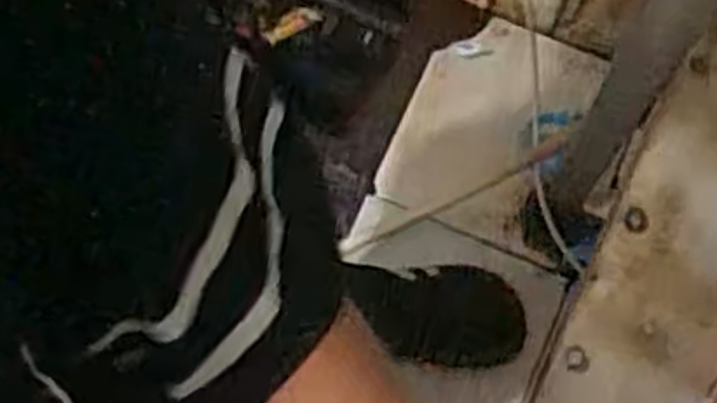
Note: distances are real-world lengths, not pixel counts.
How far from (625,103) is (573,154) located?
0.316 feet

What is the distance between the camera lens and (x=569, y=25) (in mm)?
1518

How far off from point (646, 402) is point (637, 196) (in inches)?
5.18

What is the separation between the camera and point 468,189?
140.8 centimetres

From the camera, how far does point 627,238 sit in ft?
2.306

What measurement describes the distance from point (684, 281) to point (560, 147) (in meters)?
0.695

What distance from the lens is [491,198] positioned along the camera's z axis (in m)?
1.405

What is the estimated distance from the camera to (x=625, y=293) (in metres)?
0.706

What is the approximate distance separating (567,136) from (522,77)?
0.347ft

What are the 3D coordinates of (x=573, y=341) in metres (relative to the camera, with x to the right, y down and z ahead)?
(0.141, 0.092, 0.712)

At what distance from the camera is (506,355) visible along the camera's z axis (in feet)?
4.670

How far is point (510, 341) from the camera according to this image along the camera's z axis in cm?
142.2

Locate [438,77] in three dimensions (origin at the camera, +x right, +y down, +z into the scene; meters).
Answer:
(0.107, -0.165, 1.450)

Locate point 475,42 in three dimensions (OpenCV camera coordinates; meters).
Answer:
(0.156, -0.213, 1.448)

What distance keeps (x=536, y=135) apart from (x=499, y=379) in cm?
32.0

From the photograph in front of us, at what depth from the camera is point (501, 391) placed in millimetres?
1411

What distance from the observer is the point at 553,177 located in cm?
137.9

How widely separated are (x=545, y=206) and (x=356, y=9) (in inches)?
18.77
